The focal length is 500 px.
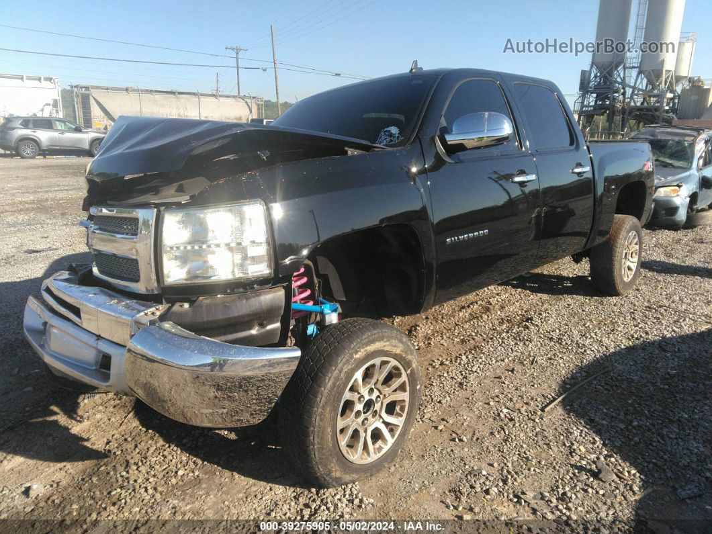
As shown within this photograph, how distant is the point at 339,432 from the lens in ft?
7.27

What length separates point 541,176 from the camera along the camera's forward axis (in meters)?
3.52

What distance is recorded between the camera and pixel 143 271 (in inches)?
82.9

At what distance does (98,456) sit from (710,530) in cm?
277

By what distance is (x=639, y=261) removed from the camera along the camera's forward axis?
16.6 ft

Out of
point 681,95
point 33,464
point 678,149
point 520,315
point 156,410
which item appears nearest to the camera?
point 156,410

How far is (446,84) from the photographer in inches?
124

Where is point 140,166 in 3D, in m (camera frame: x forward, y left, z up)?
(2.20, 0.95, 0.44)

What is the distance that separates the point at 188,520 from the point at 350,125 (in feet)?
7.73

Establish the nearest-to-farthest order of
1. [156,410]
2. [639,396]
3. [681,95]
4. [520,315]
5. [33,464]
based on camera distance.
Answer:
[156,410] < [33,464] < [639,396] < [520,315] < [681,95]

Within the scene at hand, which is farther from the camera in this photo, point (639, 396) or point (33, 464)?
point (639, 396)

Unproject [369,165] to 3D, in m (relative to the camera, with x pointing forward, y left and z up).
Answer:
(2.47, -0.07, 0.50)

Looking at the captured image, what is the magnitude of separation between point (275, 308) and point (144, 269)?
57 centimetres

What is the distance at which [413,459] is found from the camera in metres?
2.51

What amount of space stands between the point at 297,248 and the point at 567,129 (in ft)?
9.80

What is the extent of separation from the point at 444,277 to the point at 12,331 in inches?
131

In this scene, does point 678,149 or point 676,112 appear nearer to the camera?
point 678,149

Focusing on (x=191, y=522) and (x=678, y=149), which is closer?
(x=191, y=522)

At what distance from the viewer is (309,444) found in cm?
207

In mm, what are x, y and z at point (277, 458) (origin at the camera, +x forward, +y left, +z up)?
(2516, 396, -960)

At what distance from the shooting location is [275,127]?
2254mm

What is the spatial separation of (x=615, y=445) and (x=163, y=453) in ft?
7.61

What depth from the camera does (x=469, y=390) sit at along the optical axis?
317 centimetres
